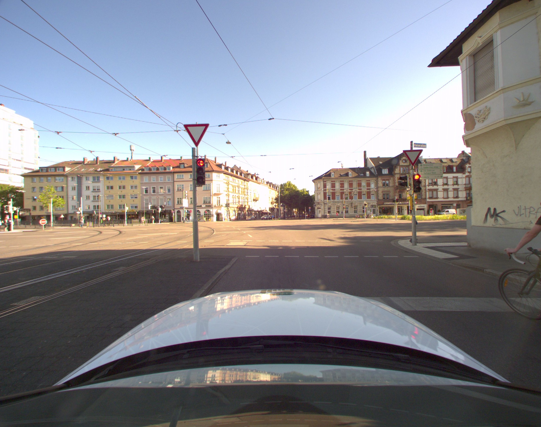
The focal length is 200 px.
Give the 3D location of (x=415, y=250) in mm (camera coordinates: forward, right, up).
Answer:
(7907, 5510, -1473)

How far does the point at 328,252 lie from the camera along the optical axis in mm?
7617

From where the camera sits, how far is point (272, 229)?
1797cm

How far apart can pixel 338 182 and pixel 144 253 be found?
55860mm

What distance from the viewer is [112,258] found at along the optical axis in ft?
22.6

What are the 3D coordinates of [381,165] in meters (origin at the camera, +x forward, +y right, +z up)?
(58.84, 31.03, 13.39)

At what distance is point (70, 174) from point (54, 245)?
67.7 meters

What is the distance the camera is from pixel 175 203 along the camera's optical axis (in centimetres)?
5826

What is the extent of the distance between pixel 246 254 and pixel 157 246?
4.86m

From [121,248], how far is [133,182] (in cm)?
6060

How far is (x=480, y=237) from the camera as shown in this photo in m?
7.18

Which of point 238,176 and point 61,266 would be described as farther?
point 238,176

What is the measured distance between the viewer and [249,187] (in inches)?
3046

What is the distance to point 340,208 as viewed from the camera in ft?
189

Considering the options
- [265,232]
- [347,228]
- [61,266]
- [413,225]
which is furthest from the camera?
[413,225]

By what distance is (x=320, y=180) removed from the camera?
58035mm

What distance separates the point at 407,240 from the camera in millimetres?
10290

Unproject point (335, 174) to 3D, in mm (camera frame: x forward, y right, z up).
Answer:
(58898, 17880, 10810)

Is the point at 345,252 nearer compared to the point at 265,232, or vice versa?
the point at 345,252

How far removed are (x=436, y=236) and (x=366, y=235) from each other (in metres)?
3.58

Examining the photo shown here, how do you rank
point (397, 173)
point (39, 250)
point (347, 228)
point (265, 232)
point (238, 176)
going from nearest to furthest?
point (39, 250), point (265, 232), point (347, 228), point (397, 173), point (238, 176)

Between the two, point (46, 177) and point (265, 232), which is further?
point (46, 177)

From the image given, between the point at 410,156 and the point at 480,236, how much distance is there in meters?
4.00
